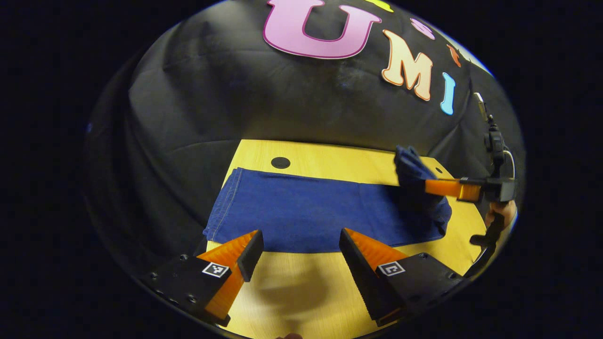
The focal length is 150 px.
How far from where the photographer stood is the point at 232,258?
8.7cm

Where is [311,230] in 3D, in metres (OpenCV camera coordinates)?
(0.019, 0.128, 0.270)

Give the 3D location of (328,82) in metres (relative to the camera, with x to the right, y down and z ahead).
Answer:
(0.075, -0.289, 0.351)

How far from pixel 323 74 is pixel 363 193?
38.7 cm

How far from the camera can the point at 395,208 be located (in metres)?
0.343

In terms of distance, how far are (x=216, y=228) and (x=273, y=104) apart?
15.27 inches

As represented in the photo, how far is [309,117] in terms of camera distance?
0.439 metres

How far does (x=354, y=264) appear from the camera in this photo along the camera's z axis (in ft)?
0.320

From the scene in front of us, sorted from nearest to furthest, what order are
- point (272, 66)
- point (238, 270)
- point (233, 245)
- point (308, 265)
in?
1. point (238, 270)
2. point (233, 245)
3. point (308, 265)
4. point (272, 66)

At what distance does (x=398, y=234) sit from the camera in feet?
0.907

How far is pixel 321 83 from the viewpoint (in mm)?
352

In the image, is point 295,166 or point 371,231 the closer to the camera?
point 371,231

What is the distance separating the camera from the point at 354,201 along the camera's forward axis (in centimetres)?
34.7

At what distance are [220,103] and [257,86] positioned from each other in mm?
125

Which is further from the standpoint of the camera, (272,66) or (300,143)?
(300,143)

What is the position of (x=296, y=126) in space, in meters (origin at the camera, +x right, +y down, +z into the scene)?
(-0.018, -0.166, 0.465)

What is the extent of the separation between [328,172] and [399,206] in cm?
23.7

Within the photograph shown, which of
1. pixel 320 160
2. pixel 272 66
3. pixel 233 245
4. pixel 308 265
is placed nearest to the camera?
pixel 233 245

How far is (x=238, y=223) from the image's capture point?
252 millimetres

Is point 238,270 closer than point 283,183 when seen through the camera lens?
Yes

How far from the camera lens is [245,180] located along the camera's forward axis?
1.134 ft

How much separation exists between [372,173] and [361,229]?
0.239m

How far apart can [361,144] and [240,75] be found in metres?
0.496
